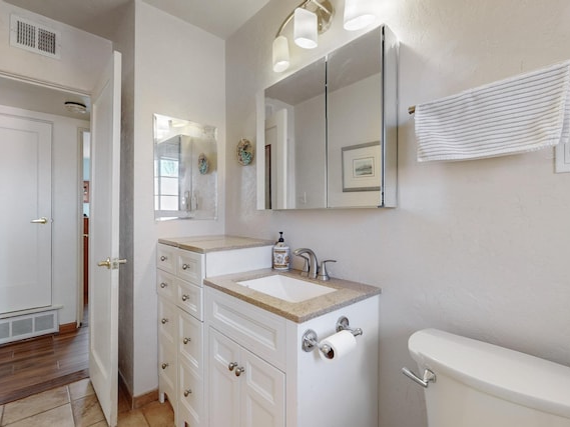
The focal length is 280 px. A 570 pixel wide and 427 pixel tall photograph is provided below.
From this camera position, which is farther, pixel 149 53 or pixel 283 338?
pixel 149 53

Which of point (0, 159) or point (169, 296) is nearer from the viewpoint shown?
point (169, 296)

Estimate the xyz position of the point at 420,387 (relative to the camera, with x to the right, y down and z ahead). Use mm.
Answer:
(519, 669, 1069)

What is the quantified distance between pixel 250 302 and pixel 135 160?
1243 millimetres

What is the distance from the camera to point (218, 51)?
212cm

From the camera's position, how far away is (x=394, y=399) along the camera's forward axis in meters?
1.15

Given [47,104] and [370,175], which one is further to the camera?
[47,104]

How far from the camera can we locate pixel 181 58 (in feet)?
6.30

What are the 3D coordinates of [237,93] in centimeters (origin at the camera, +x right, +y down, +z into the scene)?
(-34, -87, 202)

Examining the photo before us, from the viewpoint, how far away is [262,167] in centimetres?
174

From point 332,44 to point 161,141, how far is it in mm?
1190

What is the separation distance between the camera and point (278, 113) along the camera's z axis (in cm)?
162

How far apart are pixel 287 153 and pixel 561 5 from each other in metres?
1.14

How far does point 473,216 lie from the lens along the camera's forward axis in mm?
940

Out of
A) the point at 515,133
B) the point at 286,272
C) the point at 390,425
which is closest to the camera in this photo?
the point at 515,133

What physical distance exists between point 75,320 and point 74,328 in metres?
0.08

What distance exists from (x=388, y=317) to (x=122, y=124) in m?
2.01

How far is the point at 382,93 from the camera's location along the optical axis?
1111 millimetres

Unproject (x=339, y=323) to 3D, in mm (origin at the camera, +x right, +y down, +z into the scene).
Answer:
(195, 397, 1004)

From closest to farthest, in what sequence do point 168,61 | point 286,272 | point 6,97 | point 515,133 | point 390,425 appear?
1. point 515,133
2. point 390,425
3. point 286,272
4. point 168,61
5. point 6,97

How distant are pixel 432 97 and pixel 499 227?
1.71 ft

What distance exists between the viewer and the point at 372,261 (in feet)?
4.01

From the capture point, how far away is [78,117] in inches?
106
